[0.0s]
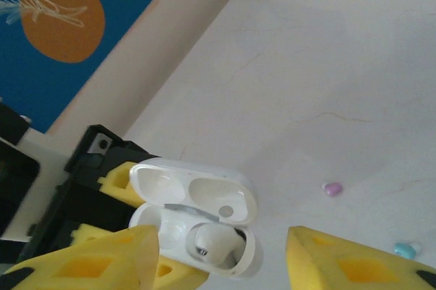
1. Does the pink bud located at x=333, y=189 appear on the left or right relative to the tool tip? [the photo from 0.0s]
For the pink bud located at x=333, y=189, it's right.
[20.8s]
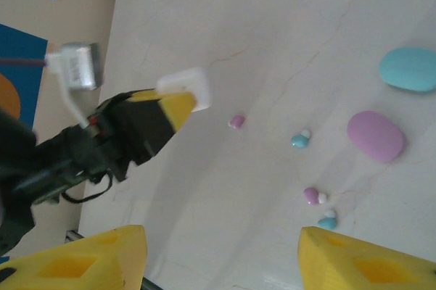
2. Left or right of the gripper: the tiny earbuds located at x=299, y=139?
Going by the photo, right.
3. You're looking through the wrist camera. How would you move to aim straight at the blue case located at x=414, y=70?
Move the gripper 18.9 cm right and 0.6 cm up.
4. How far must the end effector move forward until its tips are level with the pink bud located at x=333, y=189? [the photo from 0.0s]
Estimated 25.7 cm.
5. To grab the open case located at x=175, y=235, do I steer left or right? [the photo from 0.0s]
From what I can see, left.
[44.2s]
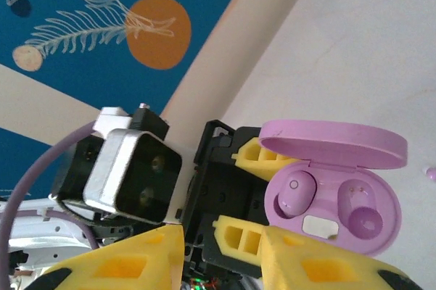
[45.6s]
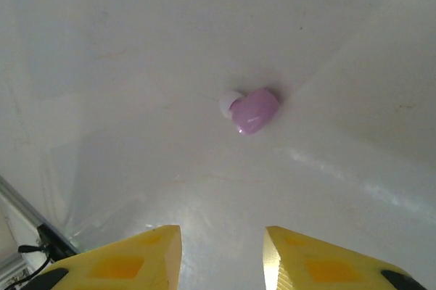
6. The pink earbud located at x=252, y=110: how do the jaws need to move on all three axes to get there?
I'd say 1.3 cm right, 2.8 cm up and 4.3 cm forward.
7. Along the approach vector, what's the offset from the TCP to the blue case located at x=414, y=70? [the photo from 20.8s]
21.1 cm along the approach axis.
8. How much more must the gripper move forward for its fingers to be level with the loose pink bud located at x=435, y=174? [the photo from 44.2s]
That'd be 23.7 cm.
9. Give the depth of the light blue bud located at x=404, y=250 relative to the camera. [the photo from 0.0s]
It's about 32.8 cm away.
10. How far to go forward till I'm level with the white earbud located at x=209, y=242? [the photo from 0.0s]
Around 0.6 cm to go.
